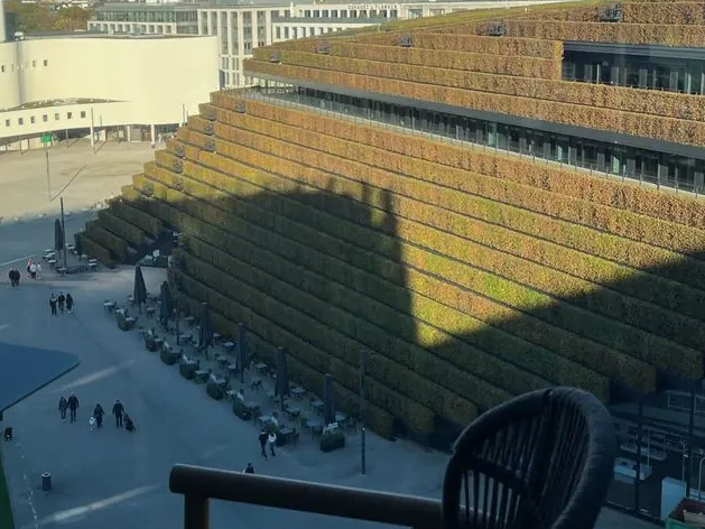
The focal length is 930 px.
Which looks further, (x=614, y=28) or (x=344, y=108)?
(x=344, y=108)

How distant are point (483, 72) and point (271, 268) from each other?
208 cm

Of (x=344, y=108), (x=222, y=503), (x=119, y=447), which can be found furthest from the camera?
(x=344, y=108)

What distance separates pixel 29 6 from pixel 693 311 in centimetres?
317

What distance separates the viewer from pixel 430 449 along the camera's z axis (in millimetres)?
4890

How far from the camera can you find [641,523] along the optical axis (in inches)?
144

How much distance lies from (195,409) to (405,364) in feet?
4.08

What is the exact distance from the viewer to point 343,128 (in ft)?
21.5

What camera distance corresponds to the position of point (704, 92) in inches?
142

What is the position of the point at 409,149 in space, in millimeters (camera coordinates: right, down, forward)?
(360, -739, 5987)

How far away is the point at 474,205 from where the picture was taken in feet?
17.8

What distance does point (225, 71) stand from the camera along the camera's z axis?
343 inches

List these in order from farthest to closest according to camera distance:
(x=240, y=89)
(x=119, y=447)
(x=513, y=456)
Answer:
(x=240, y=89)
(x=119, y=447)
(x=513, y=456)

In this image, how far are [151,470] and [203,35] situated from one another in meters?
4.34

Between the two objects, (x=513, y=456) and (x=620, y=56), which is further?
(x=620, y=56)

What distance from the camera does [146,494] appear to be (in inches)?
153

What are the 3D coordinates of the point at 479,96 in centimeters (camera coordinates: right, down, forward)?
(72, -97, 538)

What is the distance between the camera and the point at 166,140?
30.6 feet

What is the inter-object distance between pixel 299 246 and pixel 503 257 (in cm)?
175

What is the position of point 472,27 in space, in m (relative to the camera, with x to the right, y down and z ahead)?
(0.74, -1.47, 5.77)

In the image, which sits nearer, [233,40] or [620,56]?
[620,56]

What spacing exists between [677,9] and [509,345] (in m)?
2.06

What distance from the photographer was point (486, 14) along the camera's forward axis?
6.06m
